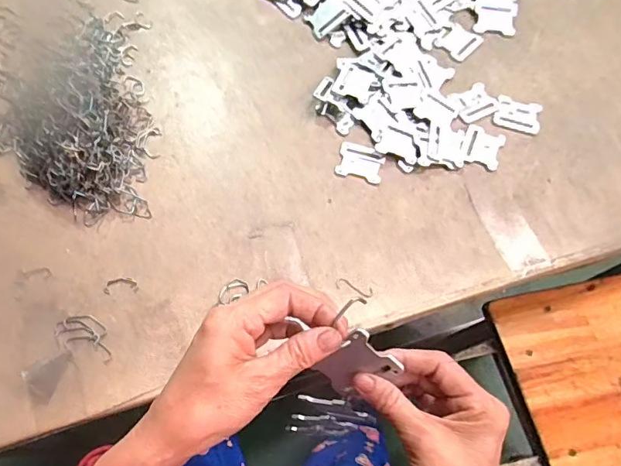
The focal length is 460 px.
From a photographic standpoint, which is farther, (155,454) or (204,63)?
(204,63)

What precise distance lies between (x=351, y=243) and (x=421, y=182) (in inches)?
4.47

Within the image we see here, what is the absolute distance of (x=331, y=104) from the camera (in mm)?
583

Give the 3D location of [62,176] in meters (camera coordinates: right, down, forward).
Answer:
(-0.265, -0.060, 0.469)

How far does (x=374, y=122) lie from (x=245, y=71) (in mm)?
175

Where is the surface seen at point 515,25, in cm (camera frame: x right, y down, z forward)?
(25.2, -25.9, 66.7)

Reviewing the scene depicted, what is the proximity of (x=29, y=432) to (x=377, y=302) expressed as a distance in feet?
1.198

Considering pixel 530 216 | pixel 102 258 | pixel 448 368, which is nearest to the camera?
pixel 448 368

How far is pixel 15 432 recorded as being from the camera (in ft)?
1.256

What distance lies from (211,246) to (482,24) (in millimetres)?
460

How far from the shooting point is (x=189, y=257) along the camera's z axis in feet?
1.583

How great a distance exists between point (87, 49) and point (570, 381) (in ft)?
2.470

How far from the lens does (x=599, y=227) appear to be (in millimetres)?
557

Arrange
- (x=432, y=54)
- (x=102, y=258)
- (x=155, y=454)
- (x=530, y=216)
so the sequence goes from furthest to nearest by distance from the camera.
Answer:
(x=432, y=54) → (x=530, y=216) → (x=102, y=258) → (x=155, y=454)

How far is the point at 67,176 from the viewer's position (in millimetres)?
468

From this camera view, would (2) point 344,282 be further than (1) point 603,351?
No

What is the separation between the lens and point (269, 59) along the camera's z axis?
614mm

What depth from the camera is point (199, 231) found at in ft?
1.634

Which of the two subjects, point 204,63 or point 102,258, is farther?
point 204,63

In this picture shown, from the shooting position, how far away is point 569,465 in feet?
1.977

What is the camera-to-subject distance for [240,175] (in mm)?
534

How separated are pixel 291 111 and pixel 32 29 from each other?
35.1 cm

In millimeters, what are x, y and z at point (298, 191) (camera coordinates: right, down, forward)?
(-17, -45, 533)
